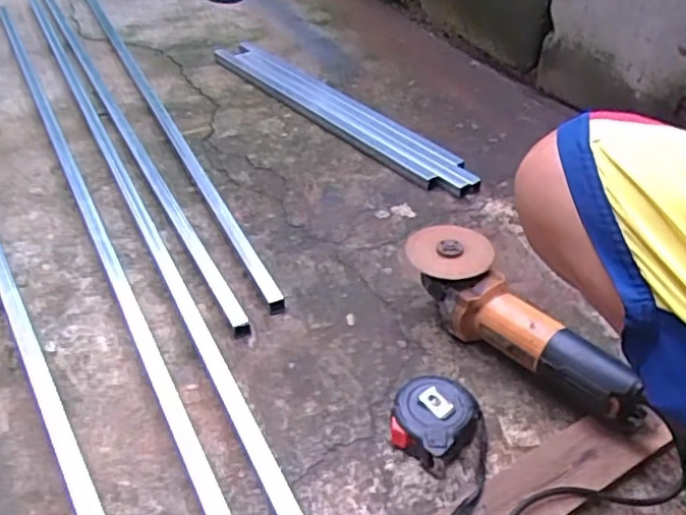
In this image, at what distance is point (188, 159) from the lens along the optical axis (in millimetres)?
1006

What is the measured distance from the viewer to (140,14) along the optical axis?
1.495 m

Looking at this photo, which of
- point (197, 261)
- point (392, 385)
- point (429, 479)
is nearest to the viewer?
point (429, 479)

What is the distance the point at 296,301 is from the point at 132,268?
0.220m

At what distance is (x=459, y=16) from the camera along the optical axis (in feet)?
4.311

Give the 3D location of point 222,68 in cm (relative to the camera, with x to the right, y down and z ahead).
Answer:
(-23.4, -36.6, 127.2)

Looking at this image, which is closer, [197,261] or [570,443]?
[570,443]

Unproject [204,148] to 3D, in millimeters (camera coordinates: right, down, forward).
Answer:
(-225, -177, 1062)

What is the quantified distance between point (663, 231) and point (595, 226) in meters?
0.038

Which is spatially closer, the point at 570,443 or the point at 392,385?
the point at 570,443

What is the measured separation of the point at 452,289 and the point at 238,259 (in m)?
0.293

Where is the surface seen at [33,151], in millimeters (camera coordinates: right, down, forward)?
(-496, -170, 1050)

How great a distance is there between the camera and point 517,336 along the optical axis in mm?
666

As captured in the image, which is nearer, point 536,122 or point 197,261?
point 197,261

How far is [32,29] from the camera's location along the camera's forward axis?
1384 millimetres

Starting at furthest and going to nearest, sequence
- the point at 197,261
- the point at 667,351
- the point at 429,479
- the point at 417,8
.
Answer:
the point at 417,8 > the point at 197,261 > the point at 429,479 > the point at 667,351

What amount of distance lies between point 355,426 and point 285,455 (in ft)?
0.248

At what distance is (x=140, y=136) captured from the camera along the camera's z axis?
108.3 cm

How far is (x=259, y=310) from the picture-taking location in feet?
2.533

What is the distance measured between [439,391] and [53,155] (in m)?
0.725

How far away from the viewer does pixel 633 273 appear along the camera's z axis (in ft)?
1.345

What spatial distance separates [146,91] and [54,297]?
0.537 meters

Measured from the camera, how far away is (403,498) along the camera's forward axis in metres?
0.594
